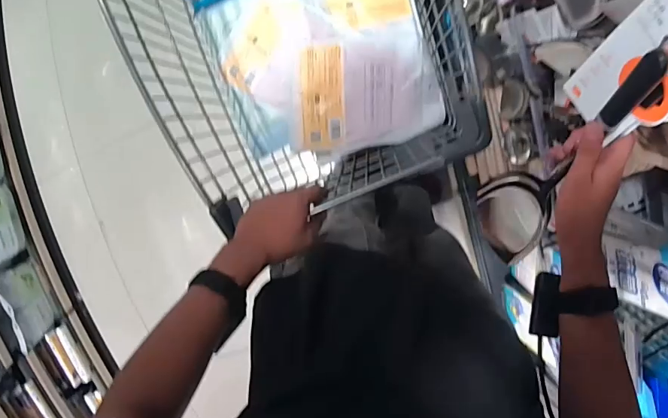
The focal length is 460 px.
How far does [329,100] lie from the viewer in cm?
73.1

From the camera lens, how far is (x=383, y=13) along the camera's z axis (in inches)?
28.48

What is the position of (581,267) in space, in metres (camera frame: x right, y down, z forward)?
(0.232, 0.055, 0.391)

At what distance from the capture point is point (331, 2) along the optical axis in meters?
0.724

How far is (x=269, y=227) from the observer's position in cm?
52.3

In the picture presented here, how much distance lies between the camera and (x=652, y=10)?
28.7 cm

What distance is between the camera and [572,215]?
38.6cm

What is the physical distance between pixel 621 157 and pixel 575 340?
0.185 meters

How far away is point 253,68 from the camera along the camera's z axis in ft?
2.422

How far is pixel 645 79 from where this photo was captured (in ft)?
1.004

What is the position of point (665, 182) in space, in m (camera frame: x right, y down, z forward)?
(0.591, -0.059, 0.678)

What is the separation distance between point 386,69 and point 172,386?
1.815ft

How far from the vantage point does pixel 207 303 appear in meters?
0.446

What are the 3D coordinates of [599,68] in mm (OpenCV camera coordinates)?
(236, -136, 361)

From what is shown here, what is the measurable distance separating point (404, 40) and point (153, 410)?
63.2 cm
